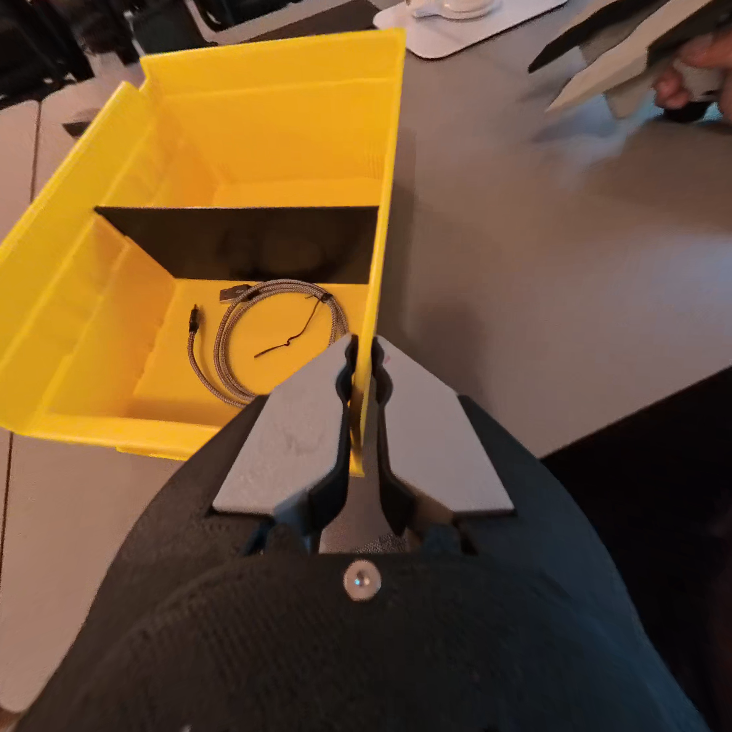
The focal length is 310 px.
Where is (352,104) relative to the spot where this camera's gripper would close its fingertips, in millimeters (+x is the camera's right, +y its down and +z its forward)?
(-11, -198, 98)

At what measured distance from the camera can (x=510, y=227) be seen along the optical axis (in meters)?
0.265

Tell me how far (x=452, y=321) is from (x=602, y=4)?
28.4 centimetres

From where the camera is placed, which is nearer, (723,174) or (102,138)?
(102,138)

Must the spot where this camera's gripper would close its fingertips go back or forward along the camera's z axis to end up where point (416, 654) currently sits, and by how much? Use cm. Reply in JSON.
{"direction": "back", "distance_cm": 11.0}

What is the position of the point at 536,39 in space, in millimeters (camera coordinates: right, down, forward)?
(209, -401, 376)

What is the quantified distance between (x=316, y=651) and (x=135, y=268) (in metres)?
0.283

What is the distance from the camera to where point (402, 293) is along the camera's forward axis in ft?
0.824

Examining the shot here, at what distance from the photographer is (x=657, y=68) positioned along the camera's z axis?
0.235 meters

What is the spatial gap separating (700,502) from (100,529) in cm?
49.3

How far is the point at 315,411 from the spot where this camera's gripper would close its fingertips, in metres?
0.071

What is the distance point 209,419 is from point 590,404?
25.9cm

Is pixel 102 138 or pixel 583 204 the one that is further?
pixel 583 204

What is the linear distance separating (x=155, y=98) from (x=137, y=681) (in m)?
0.365

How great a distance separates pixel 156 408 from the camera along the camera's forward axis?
228 millimetres

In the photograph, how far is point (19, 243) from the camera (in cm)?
17.2

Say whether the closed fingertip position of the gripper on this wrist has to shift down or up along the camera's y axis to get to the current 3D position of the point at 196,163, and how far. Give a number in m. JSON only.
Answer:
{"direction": "up", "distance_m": 0.178}

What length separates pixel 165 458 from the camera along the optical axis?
0.217 metres

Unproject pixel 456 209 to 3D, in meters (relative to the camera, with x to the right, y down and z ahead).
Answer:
(0.083, -0.143, 0.281)

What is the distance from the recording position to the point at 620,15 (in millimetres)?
248

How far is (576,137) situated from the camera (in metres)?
0.299

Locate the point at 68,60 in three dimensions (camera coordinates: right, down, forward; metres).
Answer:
(-1.417, -1.455, 1.464)

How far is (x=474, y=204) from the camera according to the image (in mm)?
281

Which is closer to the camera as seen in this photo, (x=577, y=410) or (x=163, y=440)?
(x=163, y=440)

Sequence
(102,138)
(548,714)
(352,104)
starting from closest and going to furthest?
1. (548,714)
2. (102,138)
3. (352,104)

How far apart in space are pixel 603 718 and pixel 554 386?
197 mm

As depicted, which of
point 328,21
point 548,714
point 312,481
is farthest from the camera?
point 328,21
